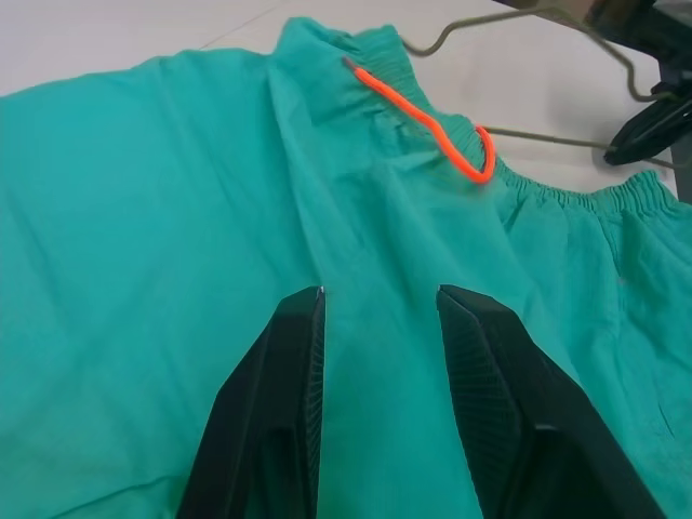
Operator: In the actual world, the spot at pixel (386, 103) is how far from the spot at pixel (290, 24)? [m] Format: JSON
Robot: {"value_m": 0.076}
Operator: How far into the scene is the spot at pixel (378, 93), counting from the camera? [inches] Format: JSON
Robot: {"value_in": 8.9}
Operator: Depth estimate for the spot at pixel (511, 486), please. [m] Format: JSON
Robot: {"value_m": 0.063}
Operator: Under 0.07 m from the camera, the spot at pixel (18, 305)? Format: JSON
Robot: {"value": false}
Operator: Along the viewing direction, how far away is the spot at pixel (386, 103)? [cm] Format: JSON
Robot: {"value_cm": 22.7}
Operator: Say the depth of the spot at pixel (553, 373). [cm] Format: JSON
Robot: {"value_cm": 6.6}
